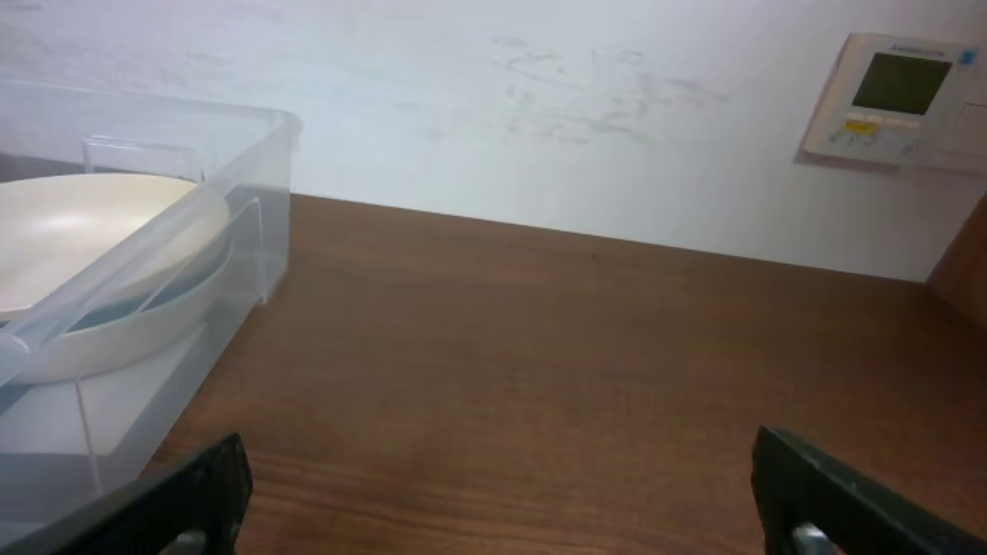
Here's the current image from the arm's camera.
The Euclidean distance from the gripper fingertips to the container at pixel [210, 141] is 43 centimetres.
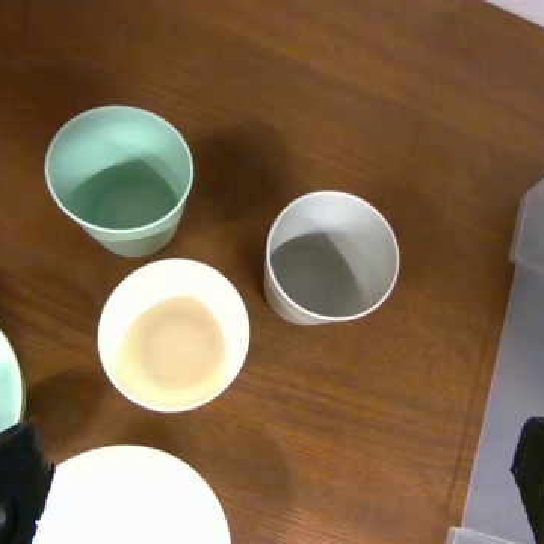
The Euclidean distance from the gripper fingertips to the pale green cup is 28 centimetres.
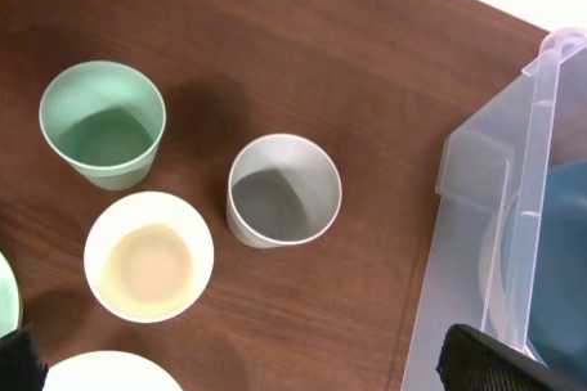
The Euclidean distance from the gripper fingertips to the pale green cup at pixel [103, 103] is 27 centimetres.
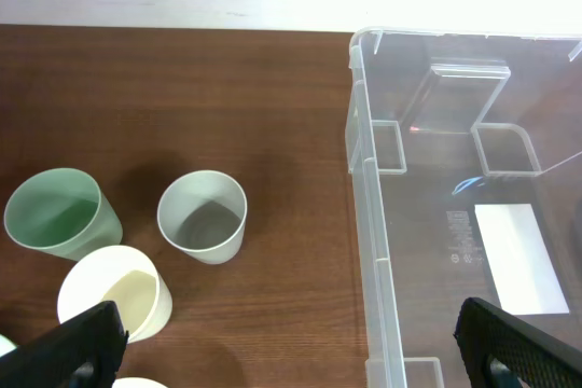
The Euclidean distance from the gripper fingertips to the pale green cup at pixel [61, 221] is 35 centimetres.
